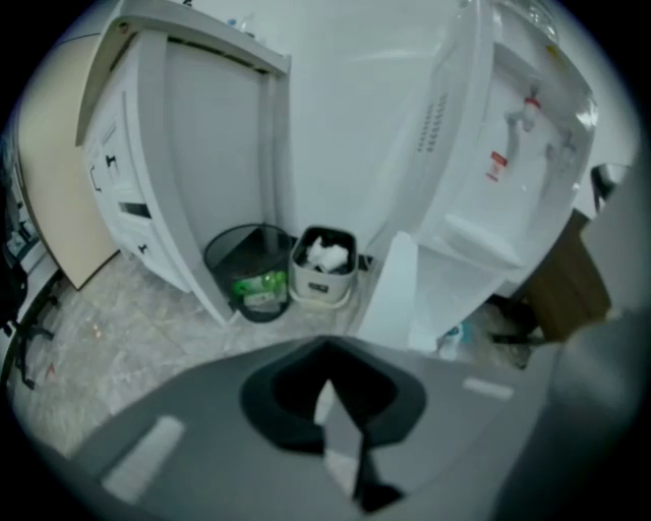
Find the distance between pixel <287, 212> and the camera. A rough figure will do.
~624 mm

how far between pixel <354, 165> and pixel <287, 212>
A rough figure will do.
~327 mm

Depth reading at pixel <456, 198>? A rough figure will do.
~184 mm

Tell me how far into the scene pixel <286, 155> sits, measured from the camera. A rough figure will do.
~473 mm

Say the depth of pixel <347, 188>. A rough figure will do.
~515 mm

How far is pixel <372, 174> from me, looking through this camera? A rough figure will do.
~466 mm

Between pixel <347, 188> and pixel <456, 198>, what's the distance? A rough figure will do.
~388 mm

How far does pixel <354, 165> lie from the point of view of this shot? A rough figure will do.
~456 mm

